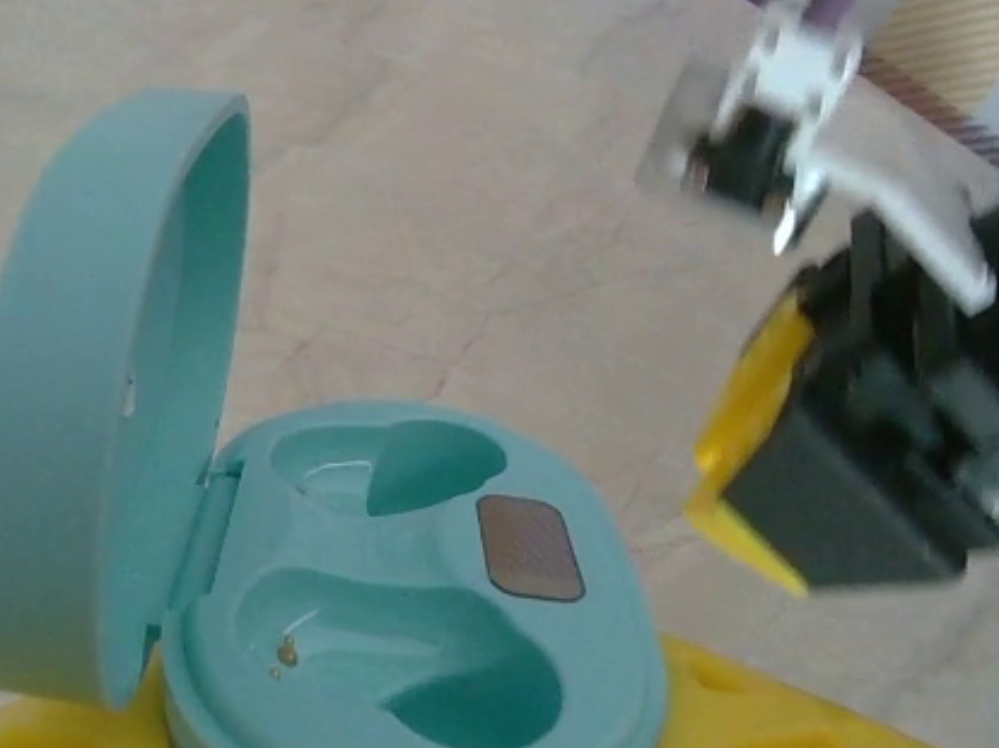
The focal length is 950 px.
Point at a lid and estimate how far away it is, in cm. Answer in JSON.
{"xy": [109, 341], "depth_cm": 5.0}
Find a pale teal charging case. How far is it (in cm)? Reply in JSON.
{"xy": [387, 599], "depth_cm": 7.7}
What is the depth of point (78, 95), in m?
0.409
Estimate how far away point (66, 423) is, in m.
0.050
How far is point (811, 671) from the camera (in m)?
0.322
